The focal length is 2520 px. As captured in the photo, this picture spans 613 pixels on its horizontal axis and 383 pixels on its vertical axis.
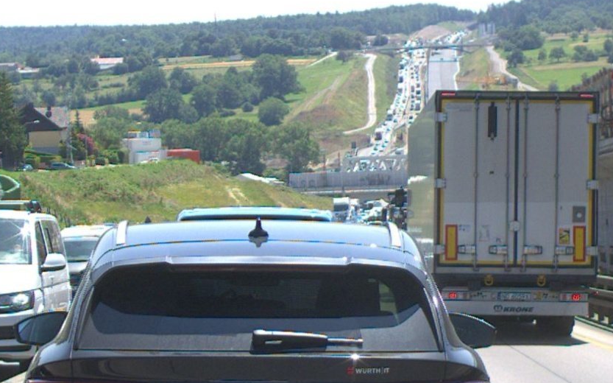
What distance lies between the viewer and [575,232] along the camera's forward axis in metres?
39.8

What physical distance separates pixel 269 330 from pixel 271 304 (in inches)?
4.2

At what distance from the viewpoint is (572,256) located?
39798mm

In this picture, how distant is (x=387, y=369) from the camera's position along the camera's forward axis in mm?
8178

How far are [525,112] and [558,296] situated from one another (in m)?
2.93

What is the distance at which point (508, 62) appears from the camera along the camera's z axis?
39.9 meters

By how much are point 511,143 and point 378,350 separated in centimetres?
3172

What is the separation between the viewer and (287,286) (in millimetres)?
8399

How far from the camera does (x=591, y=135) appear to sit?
39.8 m

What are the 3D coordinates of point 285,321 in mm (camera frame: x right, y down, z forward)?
(-69, 424, 8265)

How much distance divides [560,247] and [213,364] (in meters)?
31.9

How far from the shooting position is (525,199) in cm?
3982

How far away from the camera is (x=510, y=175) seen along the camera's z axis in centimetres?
3981

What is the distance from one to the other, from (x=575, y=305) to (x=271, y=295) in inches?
1251

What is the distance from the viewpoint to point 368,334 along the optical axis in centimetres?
828

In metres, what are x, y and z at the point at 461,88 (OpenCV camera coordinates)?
(2.44, -1.61, 39.82)

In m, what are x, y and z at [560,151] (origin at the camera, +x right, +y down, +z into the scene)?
(3.99, -0.62, 39.81)
